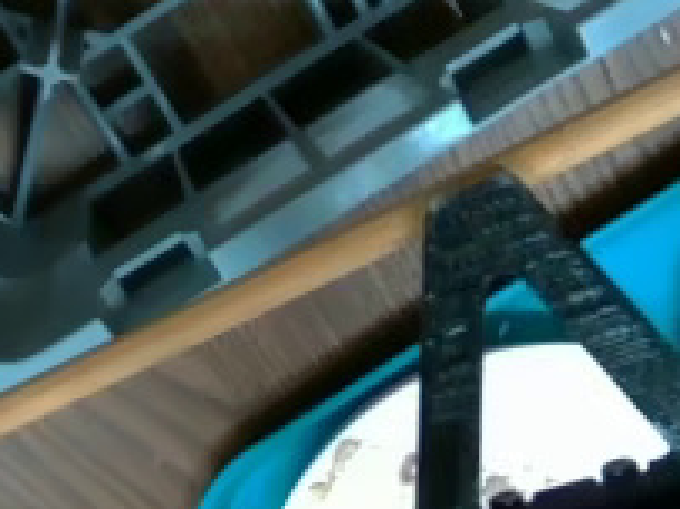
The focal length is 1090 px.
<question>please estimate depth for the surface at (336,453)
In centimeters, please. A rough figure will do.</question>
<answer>Approx. 38 centimeters</answer>
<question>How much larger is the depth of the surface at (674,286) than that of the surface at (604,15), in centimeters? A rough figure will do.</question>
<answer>Approx. 14 centimeters</answer>
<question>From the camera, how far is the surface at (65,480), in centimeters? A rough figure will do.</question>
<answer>Approx. 37 centimeters</answer>
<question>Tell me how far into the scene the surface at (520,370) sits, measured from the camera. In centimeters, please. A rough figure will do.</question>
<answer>Approx. 38 centimeters</answer>
